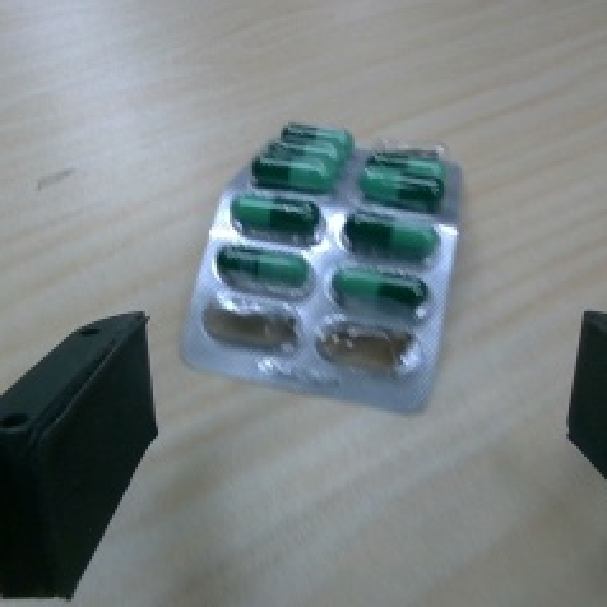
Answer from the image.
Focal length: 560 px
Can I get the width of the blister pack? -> ~5.6 cm.
